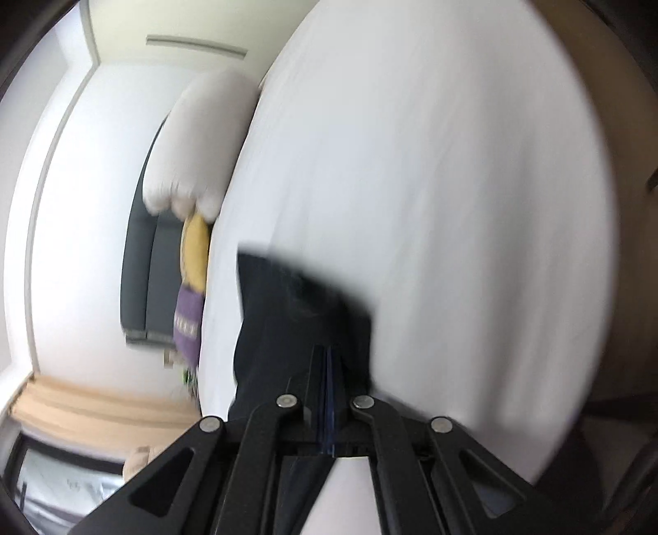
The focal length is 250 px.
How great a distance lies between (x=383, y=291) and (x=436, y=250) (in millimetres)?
32

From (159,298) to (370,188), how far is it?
6.731 feet

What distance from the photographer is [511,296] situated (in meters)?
0.061

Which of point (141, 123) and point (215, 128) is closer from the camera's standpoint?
point (215, 128)

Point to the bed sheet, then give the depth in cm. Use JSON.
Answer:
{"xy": [452, 205], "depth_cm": 8.2}

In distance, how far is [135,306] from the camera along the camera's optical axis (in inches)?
61.82

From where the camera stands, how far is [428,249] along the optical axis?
9.1 centimetres

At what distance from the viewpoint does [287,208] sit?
0.234 metres

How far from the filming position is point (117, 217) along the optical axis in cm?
145.4

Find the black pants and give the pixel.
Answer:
(288, 312)

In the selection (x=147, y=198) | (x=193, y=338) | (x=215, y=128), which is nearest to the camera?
(x=215, y=128)

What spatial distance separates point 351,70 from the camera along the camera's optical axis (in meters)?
0.167

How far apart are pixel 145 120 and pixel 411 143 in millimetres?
2443

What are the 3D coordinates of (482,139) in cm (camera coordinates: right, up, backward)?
(5.7, 5.5, -7.0)

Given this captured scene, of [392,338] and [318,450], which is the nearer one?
[318,450]

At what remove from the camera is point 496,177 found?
0.066 metres

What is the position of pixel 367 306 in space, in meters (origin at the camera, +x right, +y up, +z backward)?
(0.018, -0.009, -0.118)

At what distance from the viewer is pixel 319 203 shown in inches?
6.91
